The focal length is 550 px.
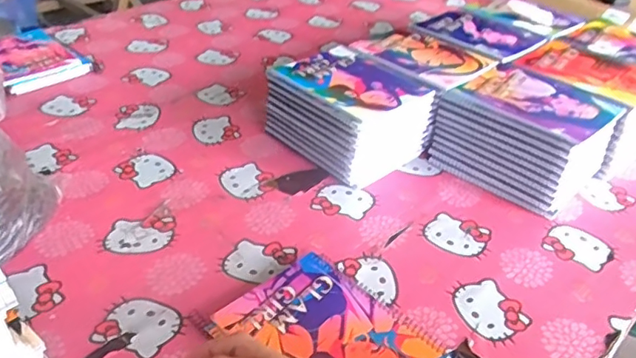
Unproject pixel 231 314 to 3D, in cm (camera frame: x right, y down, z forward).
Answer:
(-9.0, 14.2, 57.8)

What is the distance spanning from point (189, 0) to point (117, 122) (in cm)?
63.3

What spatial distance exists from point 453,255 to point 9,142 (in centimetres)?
56.8

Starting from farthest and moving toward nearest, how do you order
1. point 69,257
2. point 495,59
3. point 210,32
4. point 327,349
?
point 210,32 → point 495,59 → point 69,257 → point 327,349

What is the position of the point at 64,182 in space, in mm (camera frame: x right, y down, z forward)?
(-359, 5, 781)

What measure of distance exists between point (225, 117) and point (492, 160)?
1.468ft

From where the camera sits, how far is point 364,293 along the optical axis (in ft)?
2.005

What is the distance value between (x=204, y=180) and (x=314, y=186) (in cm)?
16.1

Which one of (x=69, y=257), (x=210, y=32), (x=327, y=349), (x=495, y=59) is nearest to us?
(x=327, y=349)

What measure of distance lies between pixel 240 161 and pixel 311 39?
0.535 meters

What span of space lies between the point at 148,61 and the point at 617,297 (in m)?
0.941

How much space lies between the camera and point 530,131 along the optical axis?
75.7 cm

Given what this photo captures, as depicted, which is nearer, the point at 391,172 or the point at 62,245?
the point at 62,245

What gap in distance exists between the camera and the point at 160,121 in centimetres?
93.8

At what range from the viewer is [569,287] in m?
0.668

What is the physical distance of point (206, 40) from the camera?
1257 mm

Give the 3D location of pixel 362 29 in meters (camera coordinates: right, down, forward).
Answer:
(0.106, -0.357, 1.324)

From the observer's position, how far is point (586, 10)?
4.764 ft

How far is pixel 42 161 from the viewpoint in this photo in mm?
825

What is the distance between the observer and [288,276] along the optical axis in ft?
2.064

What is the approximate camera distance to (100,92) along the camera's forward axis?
1019 mm

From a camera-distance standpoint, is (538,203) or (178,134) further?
(178,134)

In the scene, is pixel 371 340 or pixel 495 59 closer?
pixel 371 340
